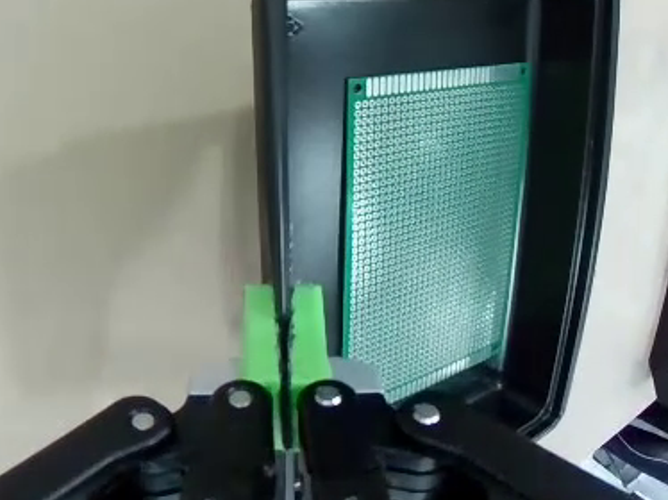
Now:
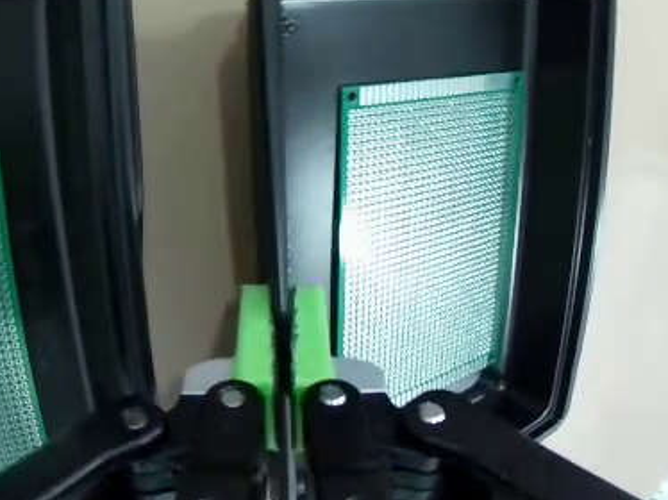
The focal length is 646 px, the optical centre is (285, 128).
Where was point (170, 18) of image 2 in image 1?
out of view
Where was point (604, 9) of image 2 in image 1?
on the gripper
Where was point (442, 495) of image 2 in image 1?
on the gripper
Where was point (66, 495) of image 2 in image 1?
on the gripper
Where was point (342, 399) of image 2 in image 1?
on the gripper
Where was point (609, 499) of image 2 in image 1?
on the gripper
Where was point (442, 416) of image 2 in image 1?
on the gripper
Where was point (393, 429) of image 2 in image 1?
on the gripper
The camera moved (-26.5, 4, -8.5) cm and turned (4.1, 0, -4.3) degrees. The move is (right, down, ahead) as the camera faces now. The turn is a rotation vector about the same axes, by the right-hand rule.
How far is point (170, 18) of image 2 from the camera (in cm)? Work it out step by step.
Same point in image 1: out of view, so can't triangulate
Estimated depth ~ 16.1 cm
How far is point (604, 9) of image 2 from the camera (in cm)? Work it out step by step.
Same point in image 1: it moves with the camera, so can't triangulate
Estimated depth ~ 18.6 cm
